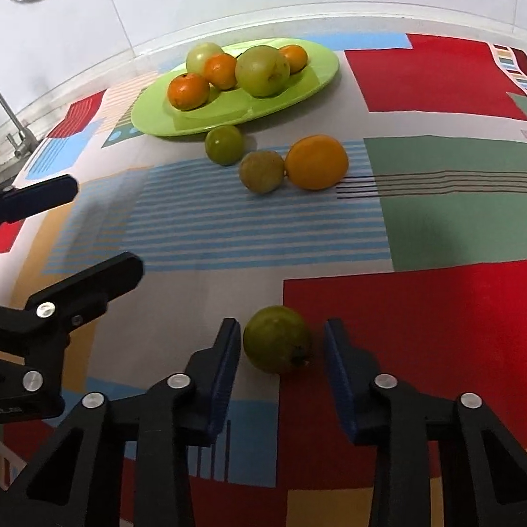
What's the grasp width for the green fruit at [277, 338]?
Just about 28 millimetres.
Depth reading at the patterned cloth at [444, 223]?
Around 148 millimetres.
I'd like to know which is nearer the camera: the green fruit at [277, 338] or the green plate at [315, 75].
The green fruit.
